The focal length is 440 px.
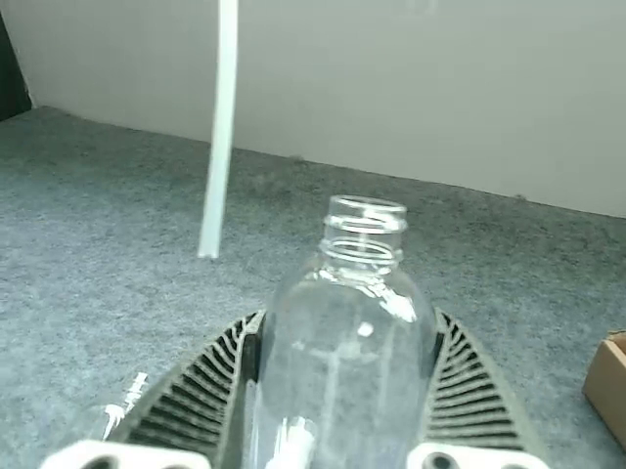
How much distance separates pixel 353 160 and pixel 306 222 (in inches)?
5.08

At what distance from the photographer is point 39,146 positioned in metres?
0.564

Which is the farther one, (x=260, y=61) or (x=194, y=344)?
(x=260, y=61)

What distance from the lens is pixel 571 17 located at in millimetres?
355

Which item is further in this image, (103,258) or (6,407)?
(103,258)

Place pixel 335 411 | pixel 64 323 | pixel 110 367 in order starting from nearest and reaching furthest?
pixel 335 411 → pixel 110 367 → pixel 64 323

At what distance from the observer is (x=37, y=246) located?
375 millimetres

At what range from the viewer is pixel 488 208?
428 millimetres

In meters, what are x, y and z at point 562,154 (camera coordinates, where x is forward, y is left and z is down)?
(0.409, -0.221, -0.074)

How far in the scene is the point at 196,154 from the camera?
0.538m

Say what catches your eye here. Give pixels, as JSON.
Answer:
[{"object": "tube", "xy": [224, 126]}]

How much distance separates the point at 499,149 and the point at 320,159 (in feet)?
0.644

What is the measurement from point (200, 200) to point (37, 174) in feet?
0.672

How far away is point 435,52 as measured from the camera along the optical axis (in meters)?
0.410

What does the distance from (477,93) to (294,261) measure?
0.234 m

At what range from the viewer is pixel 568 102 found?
0.386 meters

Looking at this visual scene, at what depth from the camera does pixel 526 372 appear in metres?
0.264

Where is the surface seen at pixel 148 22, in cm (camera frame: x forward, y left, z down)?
(52.3, 20.8, -25.1)
